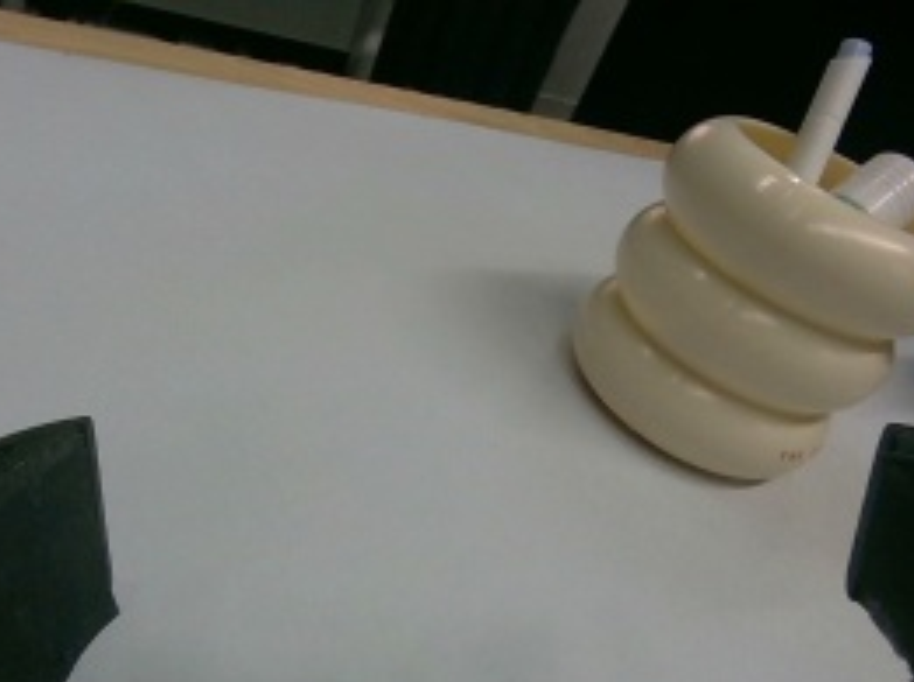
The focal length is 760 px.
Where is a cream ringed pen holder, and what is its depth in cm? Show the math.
Position in the image: (754, 306)
Opposite edges: (631, 224), (878, 384)
Size in pixels = √((878 - 631)² + (384 - 224)²) = 294 px
Actual size ≈ 9.6 cm
Distance = focal length · actual size / size in pixels = 760 · 9.6 / 294 = 24.8 cm
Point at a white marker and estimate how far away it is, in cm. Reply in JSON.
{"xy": [842, 78], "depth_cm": 25.2}
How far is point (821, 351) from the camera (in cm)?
23.5
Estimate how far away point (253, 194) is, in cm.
31.0
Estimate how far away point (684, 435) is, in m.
0.258
